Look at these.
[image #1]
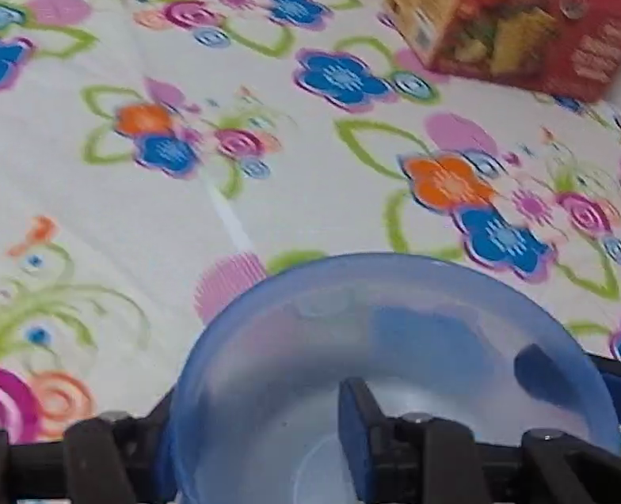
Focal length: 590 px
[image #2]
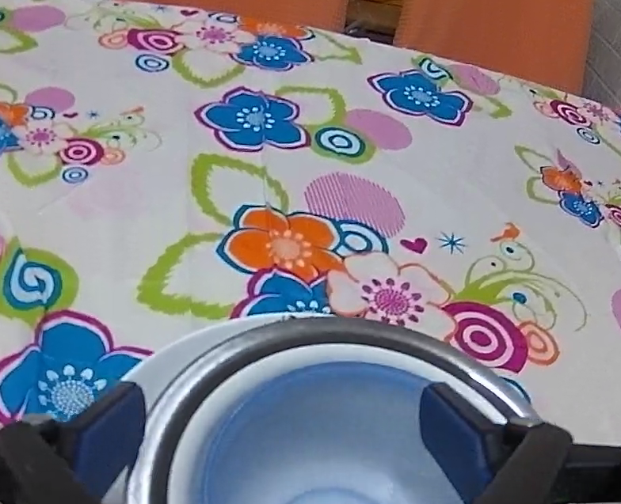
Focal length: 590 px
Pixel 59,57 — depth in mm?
about 401 mm
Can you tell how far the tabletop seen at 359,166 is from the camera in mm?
about 386 mm
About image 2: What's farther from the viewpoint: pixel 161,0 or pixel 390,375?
pixel 161,0
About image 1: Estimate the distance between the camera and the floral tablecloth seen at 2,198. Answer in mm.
about 273 mm
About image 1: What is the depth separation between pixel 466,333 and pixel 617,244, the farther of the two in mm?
about 262 mm
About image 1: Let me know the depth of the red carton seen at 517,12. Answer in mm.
about 456 mm
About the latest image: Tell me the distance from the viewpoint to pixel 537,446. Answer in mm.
about 91 mm
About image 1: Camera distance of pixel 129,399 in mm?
about 228 mm
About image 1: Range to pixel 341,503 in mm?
about 134 mm
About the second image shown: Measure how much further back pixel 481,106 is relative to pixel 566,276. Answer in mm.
about 147 mm
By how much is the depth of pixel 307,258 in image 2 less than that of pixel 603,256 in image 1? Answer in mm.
79 mm
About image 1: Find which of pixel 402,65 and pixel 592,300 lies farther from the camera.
pixel 402,65
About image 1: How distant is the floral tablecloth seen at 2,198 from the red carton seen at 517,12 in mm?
about 423 mm
